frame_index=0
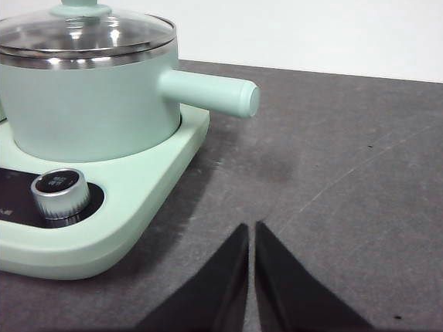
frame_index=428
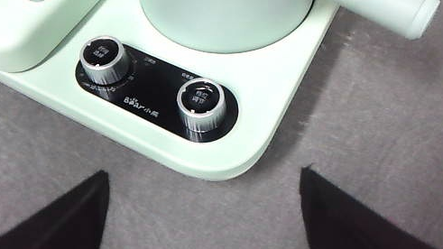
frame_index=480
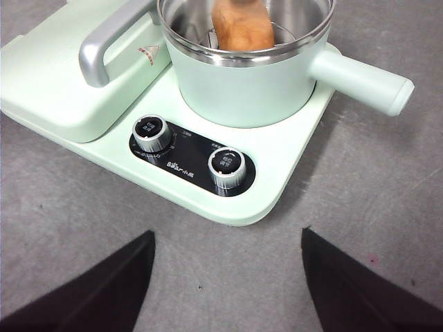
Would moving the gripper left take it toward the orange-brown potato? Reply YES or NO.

NO

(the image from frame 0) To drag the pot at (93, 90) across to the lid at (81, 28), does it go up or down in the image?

up

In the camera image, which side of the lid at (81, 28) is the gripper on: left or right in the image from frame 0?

right

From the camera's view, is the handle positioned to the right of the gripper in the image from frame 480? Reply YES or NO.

YES

